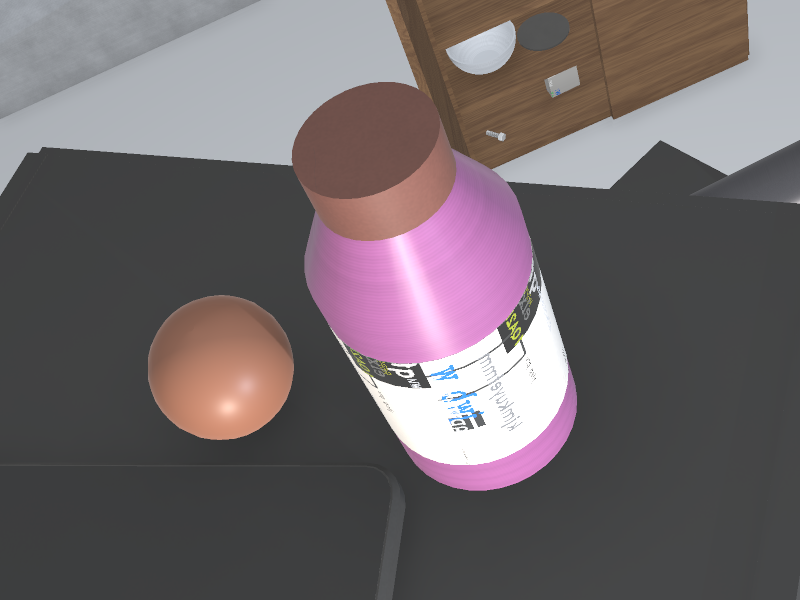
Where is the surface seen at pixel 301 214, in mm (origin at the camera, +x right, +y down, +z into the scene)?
(-32, -28, 355)

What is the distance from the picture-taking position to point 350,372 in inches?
12.35

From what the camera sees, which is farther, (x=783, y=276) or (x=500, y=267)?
(x=783, y=276)

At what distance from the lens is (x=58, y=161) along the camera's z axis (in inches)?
15.95

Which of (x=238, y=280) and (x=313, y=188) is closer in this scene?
(x=313, y=188)

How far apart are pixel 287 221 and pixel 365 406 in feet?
0.258

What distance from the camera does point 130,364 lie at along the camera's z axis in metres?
0.339

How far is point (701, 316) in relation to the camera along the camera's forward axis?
0.956 ft

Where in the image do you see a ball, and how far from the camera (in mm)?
[220,367], 282 mm

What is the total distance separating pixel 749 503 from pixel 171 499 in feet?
0.491

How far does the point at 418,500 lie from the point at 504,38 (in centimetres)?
193.4

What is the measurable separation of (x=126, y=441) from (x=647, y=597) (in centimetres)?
15.7

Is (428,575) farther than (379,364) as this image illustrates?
Yes

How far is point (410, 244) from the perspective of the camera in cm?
21.4

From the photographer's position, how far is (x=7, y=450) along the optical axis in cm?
33.3

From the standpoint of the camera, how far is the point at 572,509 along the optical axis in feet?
0.889

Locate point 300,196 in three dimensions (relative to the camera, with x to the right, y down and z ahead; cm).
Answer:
(-3.3, -3.4, 35.9)

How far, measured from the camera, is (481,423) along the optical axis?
253 millimetres
